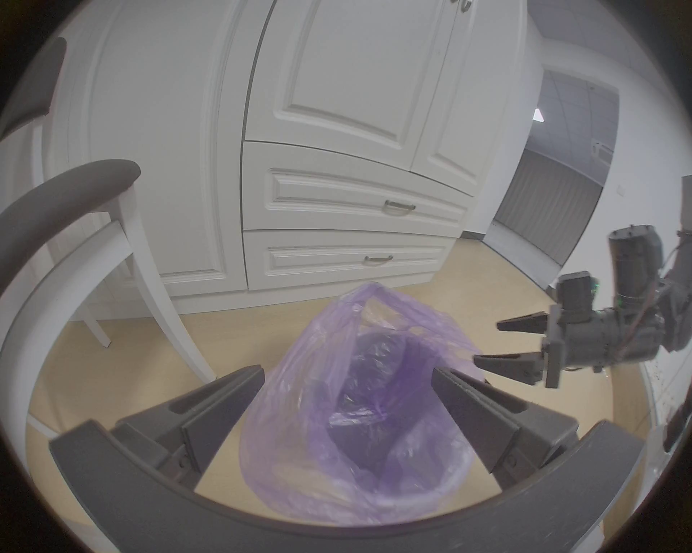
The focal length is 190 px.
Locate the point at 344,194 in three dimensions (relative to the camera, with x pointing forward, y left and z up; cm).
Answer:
(41.4, 0.2, 19.3)

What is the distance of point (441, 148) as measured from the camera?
1.396ft

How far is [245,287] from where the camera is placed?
0.472 metres

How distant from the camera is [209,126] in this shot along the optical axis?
0.220 metres

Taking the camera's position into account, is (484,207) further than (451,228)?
Yes

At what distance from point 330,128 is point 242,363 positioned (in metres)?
0.560

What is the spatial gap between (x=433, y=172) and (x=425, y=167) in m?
0.038

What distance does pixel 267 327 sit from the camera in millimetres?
498

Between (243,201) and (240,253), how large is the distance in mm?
127

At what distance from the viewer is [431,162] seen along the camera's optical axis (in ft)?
1.462

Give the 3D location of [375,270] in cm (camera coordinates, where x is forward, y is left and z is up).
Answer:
(64.4, -10.4, 2.5)

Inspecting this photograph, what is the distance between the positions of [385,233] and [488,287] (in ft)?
3.134

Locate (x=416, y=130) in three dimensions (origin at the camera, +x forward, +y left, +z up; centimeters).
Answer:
(37.2, -17.7, 36.3)

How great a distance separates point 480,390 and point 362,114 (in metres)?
0.460

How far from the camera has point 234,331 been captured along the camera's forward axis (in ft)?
1.503

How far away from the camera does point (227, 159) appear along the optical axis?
272mm

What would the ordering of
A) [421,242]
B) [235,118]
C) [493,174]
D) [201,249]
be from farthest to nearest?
[493,174] > [421,242] > [201,249] > [235,118]

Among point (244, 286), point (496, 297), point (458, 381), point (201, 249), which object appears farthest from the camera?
point (496, 297)

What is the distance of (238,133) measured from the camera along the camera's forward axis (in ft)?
0.821

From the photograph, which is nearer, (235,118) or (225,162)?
(235,118)

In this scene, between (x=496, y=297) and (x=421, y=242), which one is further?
(x=496, y=297)

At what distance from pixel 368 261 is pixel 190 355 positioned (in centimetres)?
52.1

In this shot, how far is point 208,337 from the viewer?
419 mm
